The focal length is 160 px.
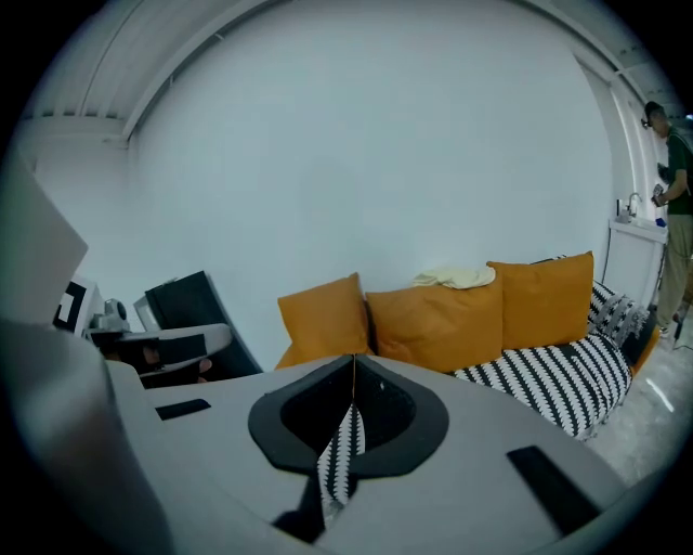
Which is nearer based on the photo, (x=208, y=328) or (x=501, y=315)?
(x=208, y=328)

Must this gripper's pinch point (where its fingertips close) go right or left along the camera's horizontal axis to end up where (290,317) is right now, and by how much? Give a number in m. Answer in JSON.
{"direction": "left", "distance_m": 0.262}

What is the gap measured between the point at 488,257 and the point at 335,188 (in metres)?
0.731

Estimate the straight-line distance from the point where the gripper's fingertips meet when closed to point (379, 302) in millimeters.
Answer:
497

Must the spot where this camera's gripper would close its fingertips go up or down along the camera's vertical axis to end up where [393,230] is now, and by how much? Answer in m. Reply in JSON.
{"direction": "up", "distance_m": 0.237}

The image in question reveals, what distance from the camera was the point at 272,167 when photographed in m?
0.604

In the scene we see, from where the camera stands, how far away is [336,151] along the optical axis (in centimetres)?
55.9

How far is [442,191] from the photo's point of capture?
0.558 meters

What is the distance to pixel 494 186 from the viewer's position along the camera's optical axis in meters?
0.509

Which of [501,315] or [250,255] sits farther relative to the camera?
[250,255]

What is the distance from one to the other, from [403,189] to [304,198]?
0.404 meters

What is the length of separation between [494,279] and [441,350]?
31.7 cm

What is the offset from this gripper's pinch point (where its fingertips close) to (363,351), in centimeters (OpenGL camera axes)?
(4.6, -23.8, -48.6)

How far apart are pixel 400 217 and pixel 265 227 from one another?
60.3 centimetres

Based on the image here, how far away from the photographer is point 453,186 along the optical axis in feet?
1.787

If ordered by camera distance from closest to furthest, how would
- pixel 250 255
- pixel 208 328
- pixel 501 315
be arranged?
pixel 208 328
pixel 501 315
pixel 250 255

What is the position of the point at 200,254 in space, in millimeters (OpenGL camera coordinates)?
(-954, 137, -802)

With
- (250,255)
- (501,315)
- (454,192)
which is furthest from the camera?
(250,255)

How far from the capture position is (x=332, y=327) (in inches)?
24.08

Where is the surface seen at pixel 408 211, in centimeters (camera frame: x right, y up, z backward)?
(22.0, 25.3, -60.5)

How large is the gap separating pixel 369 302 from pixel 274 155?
2.476ft

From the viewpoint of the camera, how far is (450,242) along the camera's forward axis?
0.617 meters

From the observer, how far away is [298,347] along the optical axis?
0.619m

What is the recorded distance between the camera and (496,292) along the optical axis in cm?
45.9

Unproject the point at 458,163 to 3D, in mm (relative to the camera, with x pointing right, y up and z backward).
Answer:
(419, 450, -508)

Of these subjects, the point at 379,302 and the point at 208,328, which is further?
the point at 379,302

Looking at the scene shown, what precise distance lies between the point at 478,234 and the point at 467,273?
0.728ft
